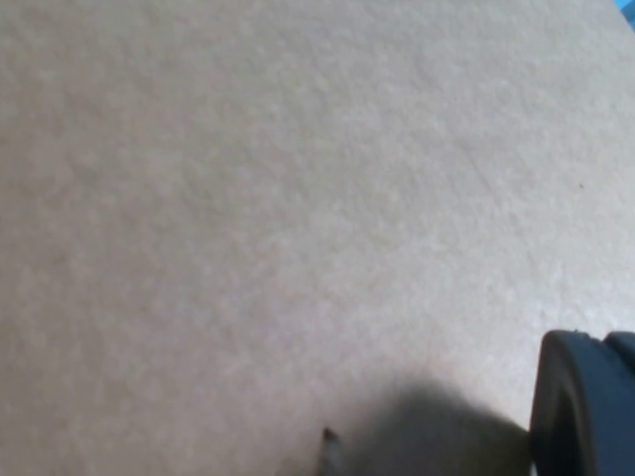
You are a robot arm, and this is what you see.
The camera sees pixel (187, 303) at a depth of 88 millimeters.
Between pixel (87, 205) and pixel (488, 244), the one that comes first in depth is pixel (87, 205).
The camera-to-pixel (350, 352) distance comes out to 101 millimeters.
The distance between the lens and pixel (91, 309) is 80 millimeters.
